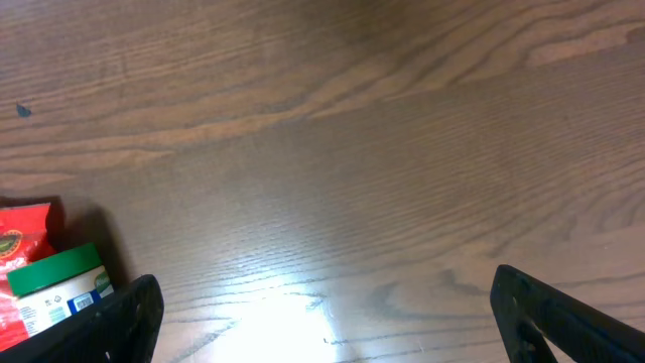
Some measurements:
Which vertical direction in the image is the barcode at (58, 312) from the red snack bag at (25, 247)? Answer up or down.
down
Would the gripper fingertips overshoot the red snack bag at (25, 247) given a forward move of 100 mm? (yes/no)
no
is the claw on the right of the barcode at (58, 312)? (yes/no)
yes
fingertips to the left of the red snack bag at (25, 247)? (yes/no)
no
